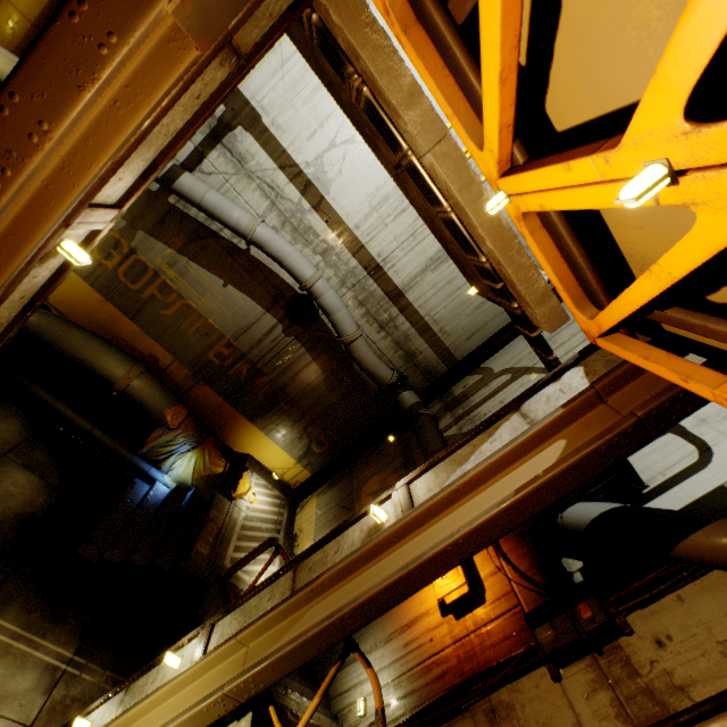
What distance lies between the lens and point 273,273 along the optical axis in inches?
342

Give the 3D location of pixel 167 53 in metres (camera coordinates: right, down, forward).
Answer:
(-1.01, -1.60, 1.88)

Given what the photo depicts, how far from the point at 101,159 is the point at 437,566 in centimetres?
345

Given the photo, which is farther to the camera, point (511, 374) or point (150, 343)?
point (150, 343)

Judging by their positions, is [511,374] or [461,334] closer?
[511,374]

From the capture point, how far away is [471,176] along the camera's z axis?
9.66ft

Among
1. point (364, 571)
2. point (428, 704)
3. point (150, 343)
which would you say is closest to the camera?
point (364, 571)

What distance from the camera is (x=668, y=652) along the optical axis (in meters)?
3.54

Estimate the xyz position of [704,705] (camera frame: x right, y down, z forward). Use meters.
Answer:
(2.85, 2.86, 3.03)

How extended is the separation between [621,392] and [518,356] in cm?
604

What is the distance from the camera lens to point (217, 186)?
795cm

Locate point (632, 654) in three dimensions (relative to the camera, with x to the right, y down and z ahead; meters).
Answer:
(2.74, 2.97, 3.70)

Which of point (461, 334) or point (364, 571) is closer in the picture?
point (364, 571)

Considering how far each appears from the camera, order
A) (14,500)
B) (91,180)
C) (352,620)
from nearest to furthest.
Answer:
(91,180)
(352,620)
(14,500)

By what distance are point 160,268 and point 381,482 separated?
7.23 meters

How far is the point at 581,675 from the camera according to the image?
3.85 metres

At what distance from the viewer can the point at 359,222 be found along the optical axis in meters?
8.41

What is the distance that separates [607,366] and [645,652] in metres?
3.00

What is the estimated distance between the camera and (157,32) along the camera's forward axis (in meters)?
1.83

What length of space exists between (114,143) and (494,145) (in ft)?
6.69

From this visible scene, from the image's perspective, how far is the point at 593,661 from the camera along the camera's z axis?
3.86 m

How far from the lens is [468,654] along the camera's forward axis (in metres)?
4.72

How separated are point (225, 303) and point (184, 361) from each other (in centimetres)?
194
